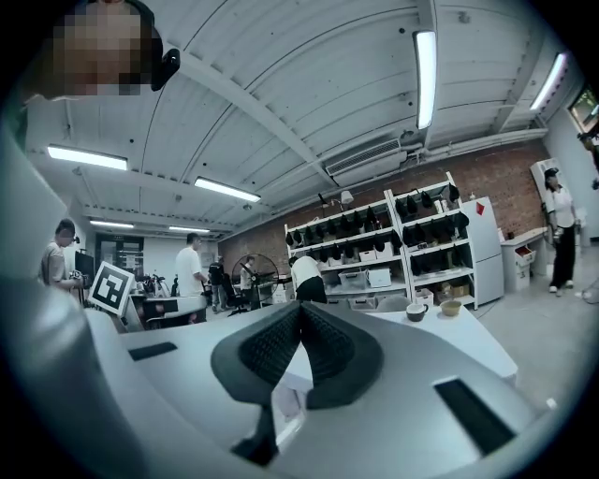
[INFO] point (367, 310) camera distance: 2.27 m.
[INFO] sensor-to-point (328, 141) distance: 2.27 m.
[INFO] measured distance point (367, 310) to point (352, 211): 1.81 m.
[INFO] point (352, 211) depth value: 2.50 m.
